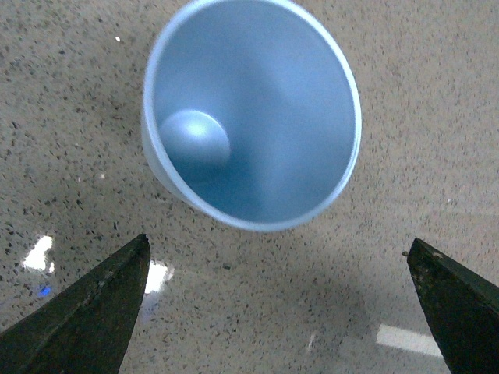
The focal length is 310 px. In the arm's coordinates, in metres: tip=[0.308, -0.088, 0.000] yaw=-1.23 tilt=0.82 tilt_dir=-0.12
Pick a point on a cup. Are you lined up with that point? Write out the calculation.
Cup: pixel (258, 117)
Spot straight below the gripper: (192, 247)
Gap right in the picture ≈ 0.017 m
Gap up in the picture ≈ 0.068 m
Picture right, in the arm's axes = (cos(yaw), sin(yaw)) = (cos(-1.23), sin(-1.23)) = (0.334, -0.942)
Picture up, in the arm's axes = (-sin(yaw), cos(yaw)) = (0.942, 0.334)
Move = gap right × picture right + gap up × picture up = 0.017 × (0.334, -0.942) + 0.068 × (0.942, 0.334) = (0.070, 0.007) m
New position = tip + move = (0.308, -0.088) + (0.070, 0.007) = (0.378, -0.081) m
Length of the move = √(0.070² + 0.007²) = 0.070 m
Lined up (within 0.02 m)? 0.070 ≥ 0.02, so no
